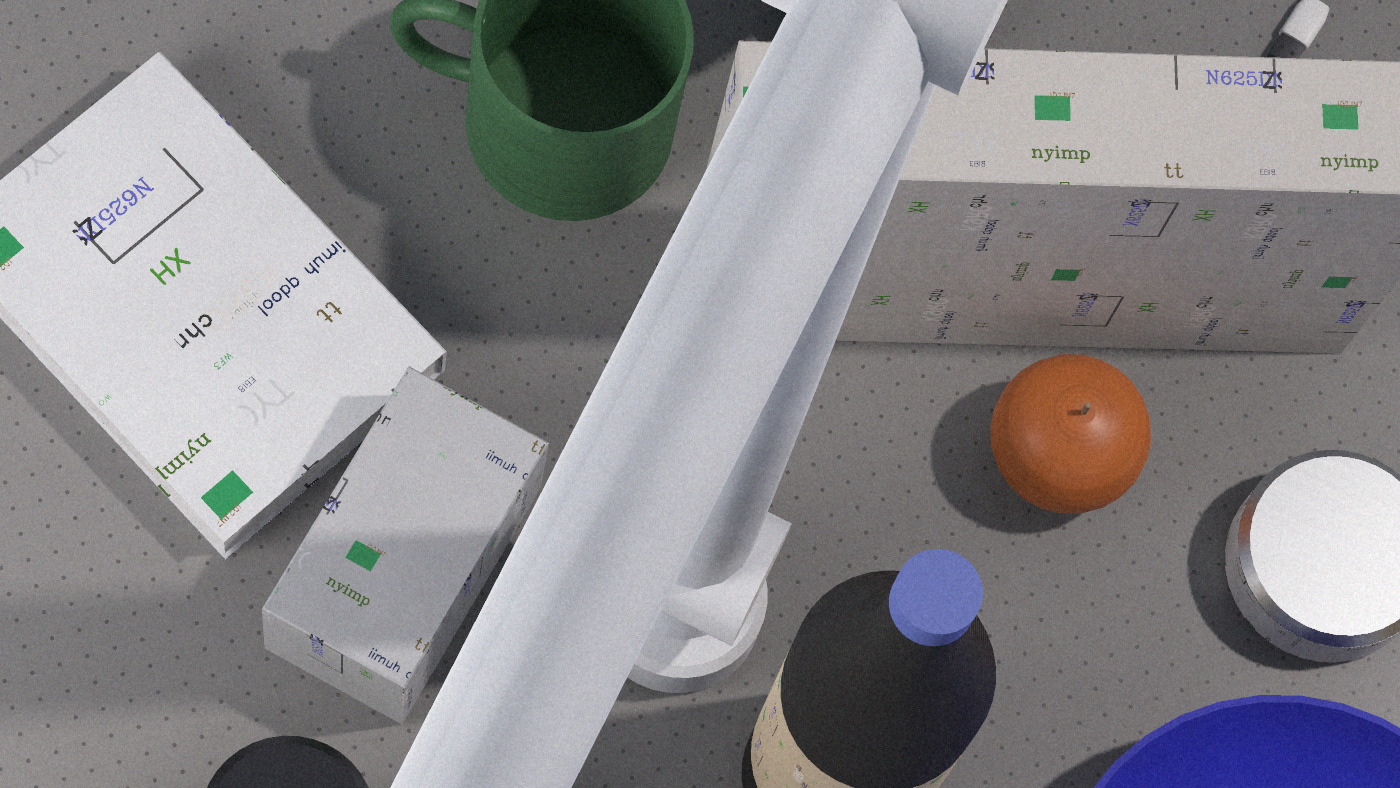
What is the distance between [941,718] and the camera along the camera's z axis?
56.56 inches

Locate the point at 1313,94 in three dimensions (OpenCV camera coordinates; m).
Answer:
(0.236, -0.115, 1.538)

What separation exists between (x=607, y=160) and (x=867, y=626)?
0.301 m

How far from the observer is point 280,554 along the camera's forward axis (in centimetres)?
165.1

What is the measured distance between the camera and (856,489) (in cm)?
168.1

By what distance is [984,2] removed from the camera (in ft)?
3.393

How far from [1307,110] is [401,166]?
39.9cm

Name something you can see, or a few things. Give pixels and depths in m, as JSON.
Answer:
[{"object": "book", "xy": [198, 305], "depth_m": 1.651}, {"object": "bottle", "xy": [879, 683], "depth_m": 1.419}]

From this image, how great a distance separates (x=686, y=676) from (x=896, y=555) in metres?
0.114

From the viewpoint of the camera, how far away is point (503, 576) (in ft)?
3.384

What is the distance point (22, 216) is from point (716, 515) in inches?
14.52

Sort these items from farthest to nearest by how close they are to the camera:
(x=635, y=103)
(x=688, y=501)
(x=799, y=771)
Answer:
(x=635, y=103) → (x=799, y=771) → (x=688, y=501)

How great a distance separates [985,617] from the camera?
1.669 metres

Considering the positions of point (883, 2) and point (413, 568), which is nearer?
point (883, 2)

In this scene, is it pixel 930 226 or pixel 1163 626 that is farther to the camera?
pixel 1163 626

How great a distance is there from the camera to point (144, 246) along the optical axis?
165.7 cm

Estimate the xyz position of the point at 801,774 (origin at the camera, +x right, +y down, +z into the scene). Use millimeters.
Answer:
(38, 144, 1514)

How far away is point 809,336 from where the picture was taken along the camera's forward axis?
128.1cm
